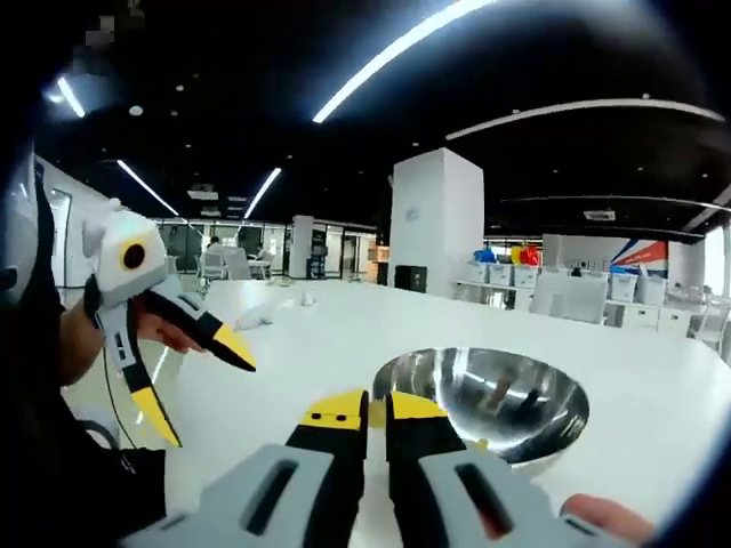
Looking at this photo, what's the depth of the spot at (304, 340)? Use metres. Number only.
0.521
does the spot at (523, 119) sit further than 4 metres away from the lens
no
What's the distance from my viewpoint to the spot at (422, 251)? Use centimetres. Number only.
319.5
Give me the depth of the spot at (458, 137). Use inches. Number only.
112.0
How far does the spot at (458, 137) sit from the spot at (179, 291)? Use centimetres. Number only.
356.2
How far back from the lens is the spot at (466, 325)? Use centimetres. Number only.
72.3
